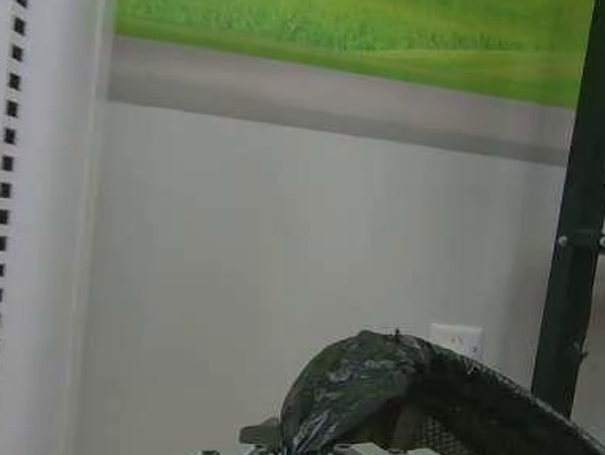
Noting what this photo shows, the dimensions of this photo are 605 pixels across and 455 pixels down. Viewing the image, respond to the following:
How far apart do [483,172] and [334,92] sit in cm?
25.4

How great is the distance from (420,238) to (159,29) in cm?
46.8

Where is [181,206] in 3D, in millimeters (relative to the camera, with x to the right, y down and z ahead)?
(-167, -27, 857)

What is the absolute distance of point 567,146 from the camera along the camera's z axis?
99.1 cm

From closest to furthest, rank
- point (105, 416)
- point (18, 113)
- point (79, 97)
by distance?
1. point (18, 113)
2. point (79, 97)
3. point (105, 416)

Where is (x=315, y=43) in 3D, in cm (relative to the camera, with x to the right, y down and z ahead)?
(1.7, -25.2, 89.6)

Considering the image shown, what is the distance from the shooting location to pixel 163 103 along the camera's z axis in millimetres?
849

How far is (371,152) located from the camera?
3.010 feet

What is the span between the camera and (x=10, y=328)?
32.4 cm

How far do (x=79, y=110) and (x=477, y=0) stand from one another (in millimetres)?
749

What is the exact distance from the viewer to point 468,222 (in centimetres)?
95.4

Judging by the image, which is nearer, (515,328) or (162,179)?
(162,179)

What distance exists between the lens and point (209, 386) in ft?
2.856

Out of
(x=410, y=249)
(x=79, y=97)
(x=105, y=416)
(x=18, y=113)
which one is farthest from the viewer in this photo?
(x=410, y=249)

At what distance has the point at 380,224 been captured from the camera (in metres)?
0.923

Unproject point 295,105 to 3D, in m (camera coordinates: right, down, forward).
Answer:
(-0.011, -0.167, 0.891)

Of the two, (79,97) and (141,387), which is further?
(141,387)

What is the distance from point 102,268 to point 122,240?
0.158ft

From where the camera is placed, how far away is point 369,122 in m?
0.916

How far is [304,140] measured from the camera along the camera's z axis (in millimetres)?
895

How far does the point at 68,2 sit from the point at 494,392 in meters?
0.298

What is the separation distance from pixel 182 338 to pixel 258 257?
0.157 metres

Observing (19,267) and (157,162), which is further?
(157,162)
